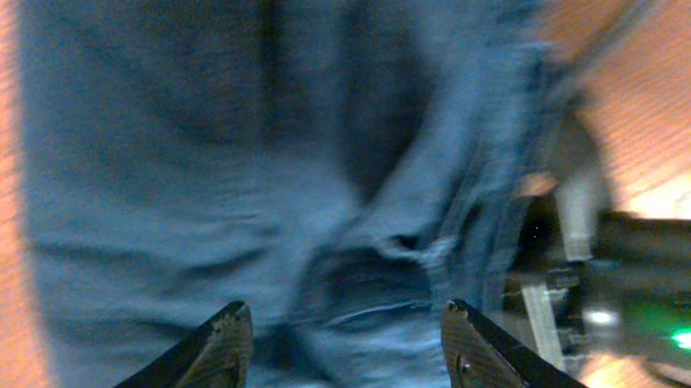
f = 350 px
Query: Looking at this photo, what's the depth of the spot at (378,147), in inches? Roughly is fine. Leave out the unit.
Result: 9
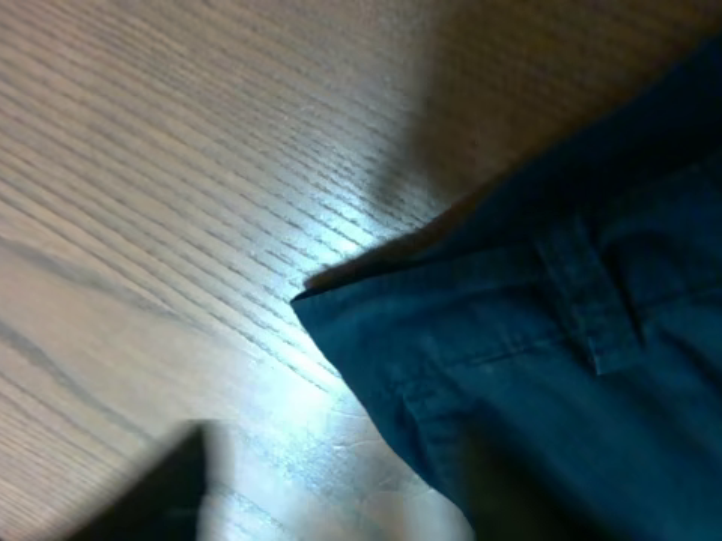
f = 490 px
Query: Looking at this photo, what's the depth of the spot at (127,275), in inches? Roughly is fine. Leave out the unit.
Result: 7
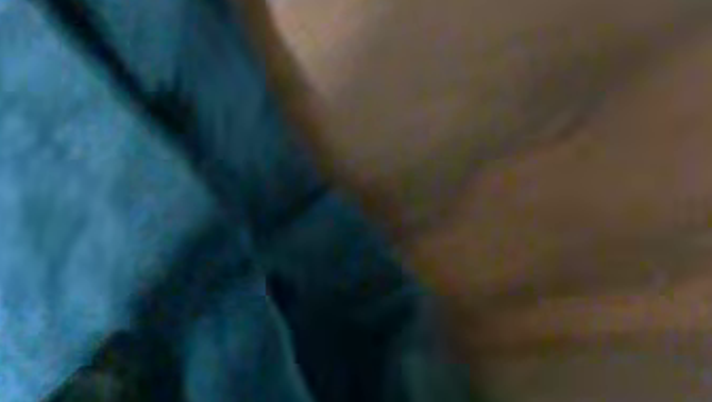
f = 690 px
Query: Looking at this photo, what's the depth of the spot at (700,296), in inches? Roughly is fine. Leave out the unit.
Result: 4
